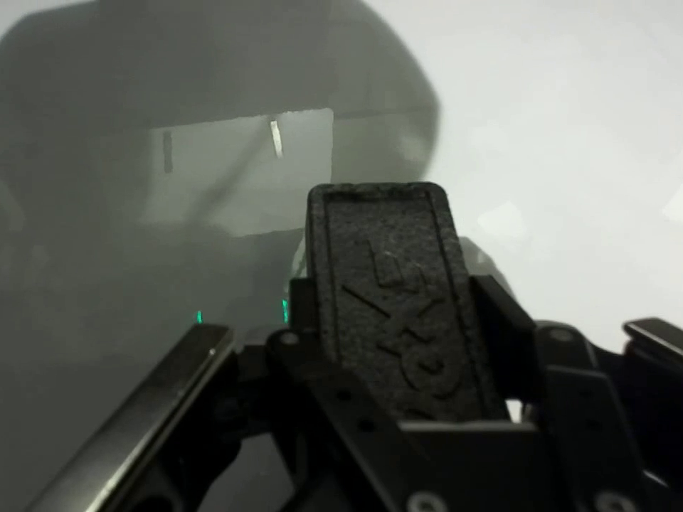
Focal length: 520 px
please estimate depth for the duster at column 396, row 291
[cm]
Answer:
15.9 cm
